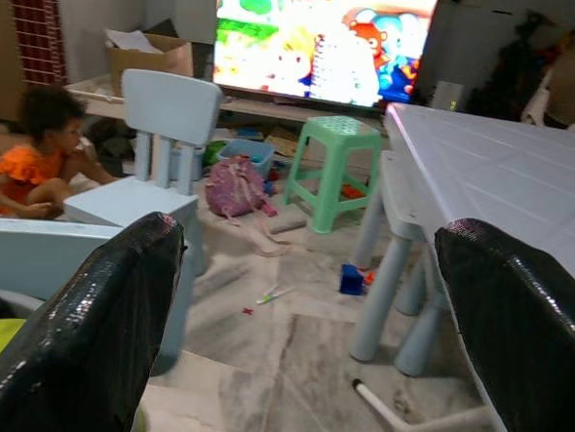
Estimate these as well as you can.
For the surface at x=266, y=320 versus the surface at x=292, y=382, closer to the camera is the surface at x=292, y=382.
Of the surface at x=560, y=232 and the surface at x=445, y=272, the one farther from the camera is the surface at x=560, y=232.
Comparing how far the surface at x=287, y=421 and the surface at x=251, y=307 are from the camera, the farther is the surface at x=251, y=307.
